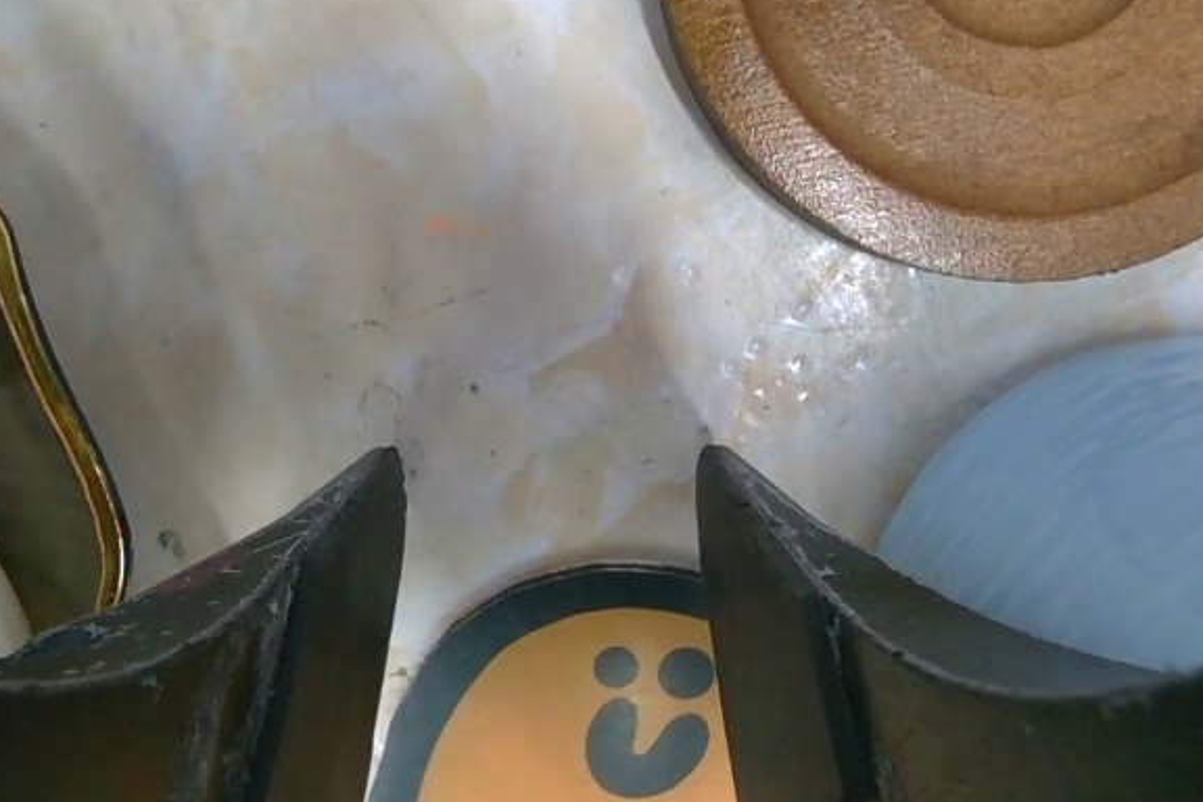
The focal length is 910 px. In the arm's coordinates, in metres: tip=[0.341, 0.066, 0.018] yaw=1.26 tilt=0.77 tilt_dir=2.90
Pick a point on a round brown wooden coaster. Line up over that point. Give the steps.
Round brown wooden coaster: pixel (1032, 42)
Spot straight below the gripper: (552, 462)
Offset right in the picture ≈ 0.073 m
Offset up in the picture ≈ 0.067 m
Picture right, in the arm's axes = (cos(yaw), sin(yaw)) = (cos(1.26), sin(1.26)) = (0.306, 0.952)
Picture up, in the arm's axes = (-sin(yaw), cos(yaw)) = (-0.952, 0.306)
Move = offset right × picture right + offset up × picture up = 0.073 × (0.306, 0.952) + 0.067 × (-0.952, 0.306) = (-0.041, 0.090) m
Goal = tip + move = (0.341, 0.066) + (-0.041, 0.090) = (0.300, 0.156) m
Distance to move = √((-0.041)² + 0.090²) = 0.099 m
Lined up before moving (within 0.02 m)? 0.099 ≥ 0.02, so no
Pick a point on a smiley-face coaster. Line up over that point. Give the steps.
Smiley-face coaster: pixel (552, 742)
Spot straight below the gripper: (552, 462)
Offset right in the picture ≈ 0.000 m
Offset up in the picture ≈ -0.052 m
Picture right, in the arm's axes = (cos(yaw), sin(yaw)) = (cos(1.26), sin(1.26)) = (0.306, 0.952)
Picture up, in the arm's axes = (-sin(yaw), cos(yaw)) = (-0.952, 0.306)
Move = offset right × picture right + offset up × picture up = 0.000 × (0.306, 0.952) + (-0.052) × (-0.952, 0.306) = (0.050, -0.016) m
Goal = tip + move = (0.341, 0.066) + (0.050, -0.016) = (0.391, 0.050) m
Distance to move = √(0.050² + (-0.016)²) = 0.052 m
Lined up before moving (within 0.02 m)? 0.052 ≥ 0.02, so no
